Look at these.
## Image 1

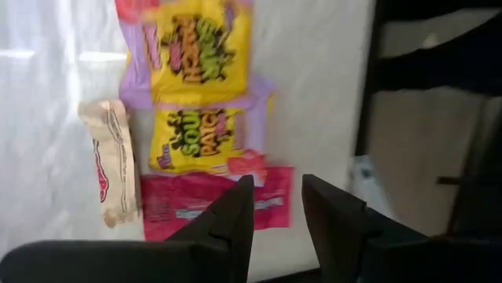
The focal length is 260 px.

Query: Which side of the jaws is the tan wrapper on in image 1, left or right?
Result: left
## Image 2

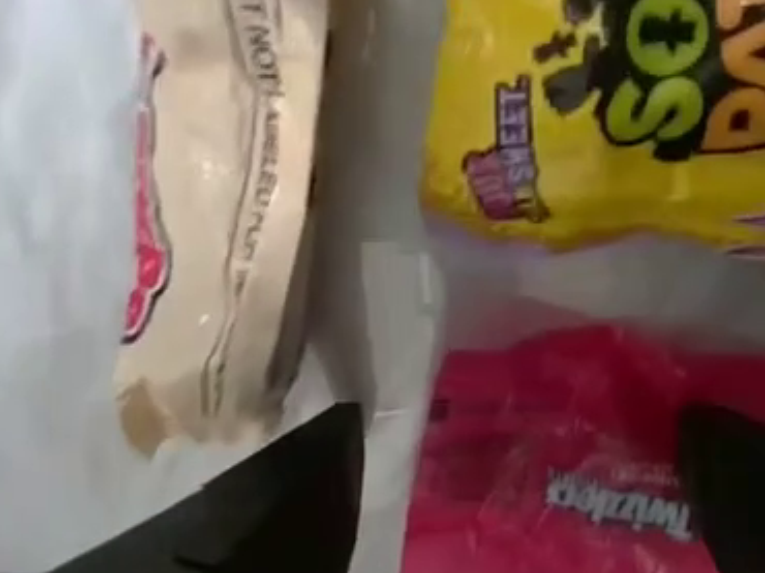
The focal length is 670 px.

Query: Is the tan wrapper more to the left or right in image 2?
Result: left
